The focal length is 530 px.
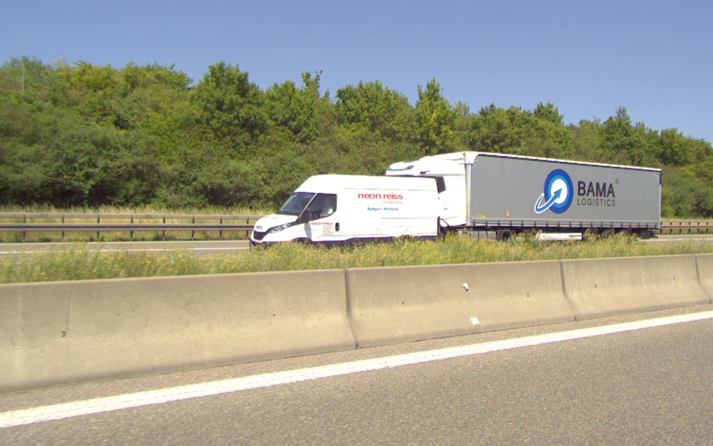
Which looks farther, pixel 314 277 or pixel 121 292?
pixel 314 277

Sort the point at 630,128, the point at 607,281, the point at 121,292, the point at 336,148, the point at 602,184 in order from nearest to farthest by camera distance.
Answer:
1. the point at 121,292
2. the point at 607,281
3. the point at 602,184
4. the point at 336,148
5. the point at 630,128

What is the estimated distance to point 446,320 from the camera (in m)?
6.41

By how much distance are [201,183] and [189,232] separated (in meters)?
10.3

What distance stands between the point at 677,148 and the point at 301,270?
78.0m

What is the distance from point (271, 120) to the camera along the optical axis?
42.9 metres

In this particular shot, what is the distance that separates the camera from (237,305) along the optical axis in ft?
17.3

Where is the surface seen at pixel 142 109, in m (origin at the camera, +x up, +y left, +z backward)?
(8.02, 15.74, -38.96)

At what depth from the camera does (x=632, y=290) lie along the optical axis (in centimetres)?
838

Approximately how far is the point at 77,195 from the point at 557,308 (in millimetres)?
31409

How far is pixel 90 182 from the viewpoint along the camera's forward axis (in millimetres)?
31667

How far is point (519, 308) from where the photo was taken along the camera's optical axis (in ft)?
23.0

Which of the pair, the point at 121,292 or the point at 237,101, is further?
the point at 237,101

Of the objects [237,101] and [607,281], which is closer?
[607,281]

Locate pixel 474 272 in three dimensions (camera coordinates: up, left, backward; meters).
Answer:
(-0.61, -1.52, -6.86)

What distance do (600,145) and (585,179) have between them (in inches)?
1769

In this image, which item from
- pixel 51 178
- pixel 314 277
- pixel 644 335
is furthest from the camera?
pixel 51 178

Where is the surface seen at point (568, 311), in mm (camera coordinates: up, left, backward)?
(-1181, -2946, -7415)

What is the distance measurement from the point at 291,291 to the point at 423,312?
1668 millimetres

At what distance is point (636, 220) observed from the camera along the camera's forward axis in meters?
28.5

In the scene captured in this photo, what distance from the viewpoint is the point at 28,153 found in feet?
97.2

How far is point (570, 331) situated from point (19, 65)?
4525 cm

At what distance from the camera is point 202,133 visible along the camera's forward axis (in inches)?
1521
